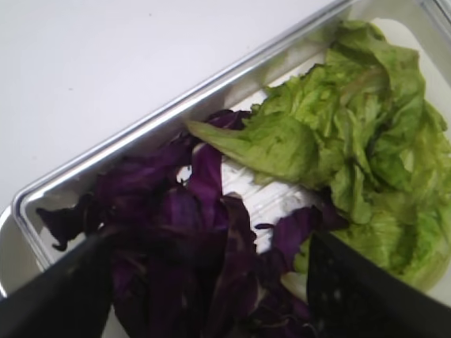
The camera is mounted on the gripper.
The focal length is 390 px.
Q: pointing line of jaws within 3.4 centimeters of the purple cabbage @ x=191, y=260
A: Yes
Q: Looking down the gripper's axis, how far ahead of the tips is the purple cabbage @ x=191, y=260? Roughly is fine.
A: 3 centimeters
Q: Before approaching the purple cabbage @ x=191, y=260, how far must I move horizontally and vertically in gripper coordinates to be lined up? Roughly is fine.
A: Left 1 centimeter, down 2 centimeters
